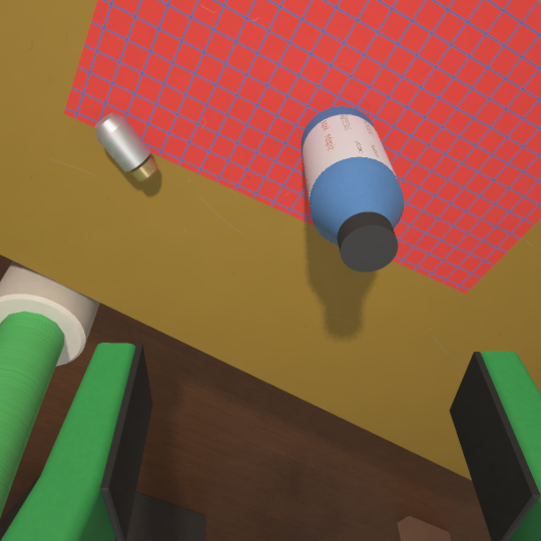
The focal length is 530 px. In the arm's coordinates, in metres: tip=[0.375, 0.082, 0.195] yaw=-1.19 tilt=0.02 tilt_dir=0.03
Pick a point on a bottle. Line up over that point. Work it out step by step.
Bottle: pixel (352, 187)
Going straight down, the gripper lands at: (271, 13)
Gap right in the picture ≈ 0.045 m
Gap up in the picture ≈ -0.063 m
Picture right, in the arm's axes = (cos(yaw), sin(yaw)) = (cos(-1.19), sin(-1.19)) = (0.372, -0.928)
Picture up, in the arm's axes = (-sin(yaw), cos(yaw)) = (0.928, 0.372)
Move = gap right × picture right + gap up × picture up = 0.045 × (0.372, -0.928) + (-0.063) × (0.928, 0.372) = (-0.042, -0.065) m
Goal = tip + move = (0.375, 0.082) + (-0.042, -0.065) = (0.333, 0.017) m
Length of the move = √((-0.042)² + (-0.065)²) = 0.077 m
Lined up before the move (within 0.02 m)? 0.077 ≥ 0.02, so no
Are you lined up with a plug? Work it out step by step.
Plug: pixel (125, 146)
Going straight down, the gripper lands at: (271, 13)
Gap right in the picture ≈ -0.094 m
Gap up in the picture ≈ -0.080 m
Picture right, in the arm's axes = (cos(yaw), sin(yaw)) = (cos(-1.19), sin(-1.19)) = (0.372, -0.928)
Picture up, in the arm's axes = (-sin(yaw), cos(yaw)) = (0.928, 0.372)
Move = gap right × picture right + gap up × picture up = -0.094 × (0.372, -0.928) + (-0.080) × (0.928, 0.372) = (-0.109, 0.057) m
Goal = tip + move = (0.375, 0.082) + (-0.109, 0.057) = (0.266, 0.139) m
Length of the move = √((-0.109)² + 0.057²) = 0.123 m
Lined up (within 0.02 m)? 0.123 ≥ 0.02, so no
